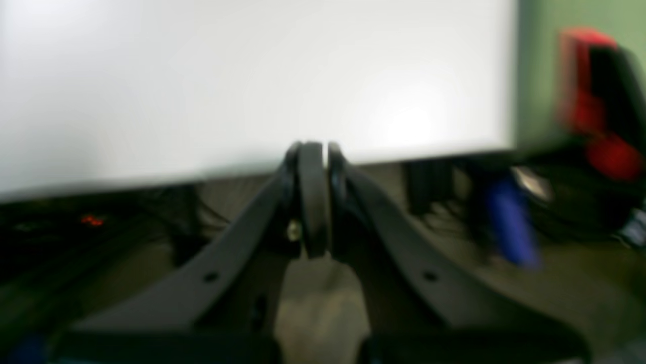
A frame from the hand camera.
**Need to know the nearer one: the surface at (x=475, y=81) or the surface at (x=142, y=134).**
the surface at (x=142, y=134)

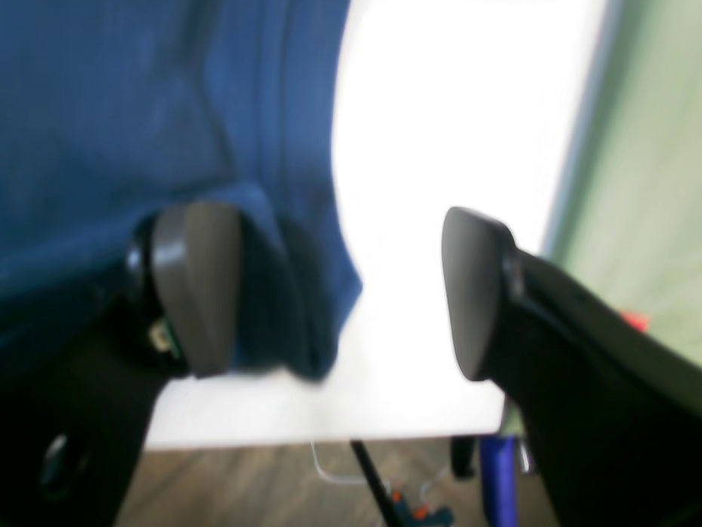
**Need to know the nearer one: the surface at (x=23, y=82) or the surface at (x=207, y=410).**
the surface at (x=23, y=82)

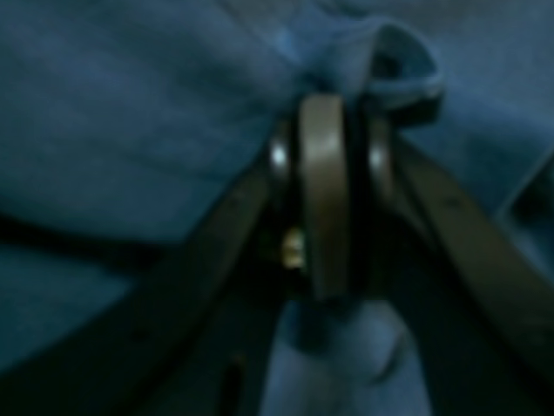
**Need to know the nearer one: the surface at (x=37, y=405) or the surface at (x=123, y=0).**
the surface at (x=37, y=405)

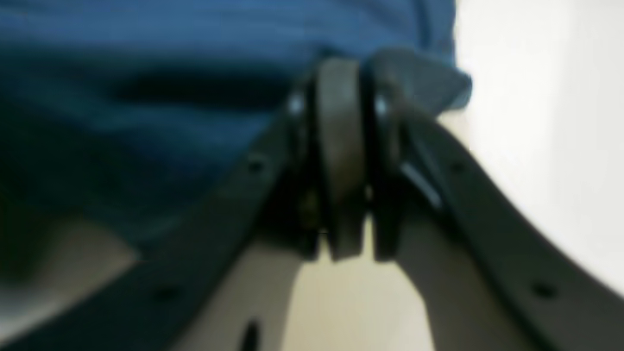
**Need to know the nearer one: the surface at (x=592, y=266) or the surface at (x=435, y=200).**
the surface at (x=435, y=200)

